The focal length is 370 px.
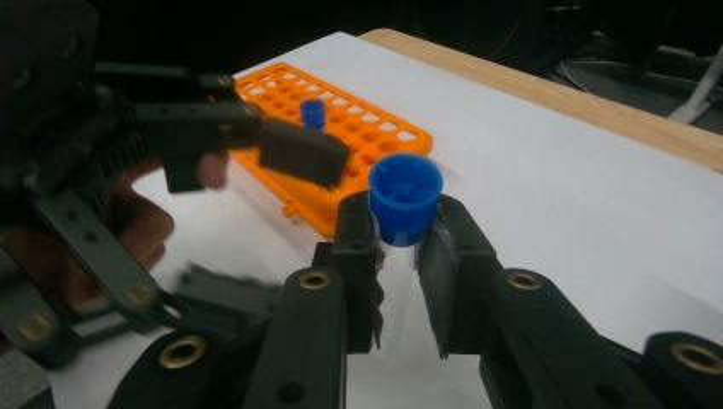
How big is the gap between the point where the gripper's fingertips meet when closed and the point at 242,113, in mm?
92

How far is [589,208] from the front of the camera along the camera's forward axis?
307mm

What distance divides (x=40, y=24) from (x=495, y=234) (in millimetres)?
288

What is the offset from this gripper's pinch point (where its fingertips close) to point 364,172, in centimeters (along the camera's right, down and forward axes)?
(-0.6, -3.1, 17.8)

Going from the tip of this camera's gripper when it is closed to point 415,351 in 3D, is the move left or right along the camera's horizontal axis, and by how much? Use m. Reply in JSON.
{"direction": "right", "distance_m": 0.026}

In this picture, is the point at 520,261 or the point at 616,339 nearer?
the point at 616,339

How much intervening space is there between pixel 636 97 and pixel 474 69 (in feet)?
4.526

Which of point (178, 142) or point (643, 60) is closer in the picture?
point (178, 142)

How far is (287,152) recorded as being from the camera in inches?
6.55

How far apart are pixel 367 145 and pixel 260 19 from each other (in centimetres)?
93.8

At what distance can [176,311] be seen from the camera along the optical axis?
0.108 meters

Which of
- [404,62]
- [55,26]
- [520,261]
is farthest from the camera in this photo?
[404,62]

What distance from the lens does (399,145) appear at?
1.025 ft

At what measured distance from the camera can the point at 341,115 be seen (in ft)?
1.167

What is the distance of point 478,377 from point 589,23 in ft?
6.789

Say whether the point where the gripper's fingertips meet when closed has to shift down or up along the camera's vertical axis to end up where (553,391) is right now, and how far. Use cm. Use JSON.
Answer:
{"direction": "down", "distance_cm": 1.6}

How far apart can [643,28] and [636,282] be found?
1599mm

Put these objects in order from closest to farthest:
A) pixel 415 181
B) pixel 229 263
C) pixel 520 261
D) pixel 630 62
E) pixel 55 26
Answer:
pixel 415 181 < pixel 55 26 < pixel 520 261 < pixel 229 263 < pixel 630 62

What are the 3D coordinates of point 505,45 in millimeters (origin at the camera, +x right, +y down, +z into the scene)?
(574, -631, 1463)

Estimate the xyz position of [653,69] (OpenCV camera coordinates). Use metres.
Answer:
(1.300, -0.599, 1.631)

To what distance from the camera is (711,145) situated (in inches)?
14.87

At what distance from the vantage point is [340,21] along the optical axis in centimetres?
132.3

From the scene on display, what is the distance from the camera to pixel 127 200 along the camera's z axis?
6.48 inches

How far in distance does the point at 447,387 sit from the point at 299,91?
12.38 inches

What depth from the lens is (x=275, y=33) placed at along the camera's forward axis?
3.660 ft

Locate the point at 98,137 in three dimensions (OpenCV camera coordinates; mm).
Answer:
(-97, -25, 136)

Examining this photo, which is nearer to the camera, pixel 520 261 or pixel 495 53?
pixel 520 261
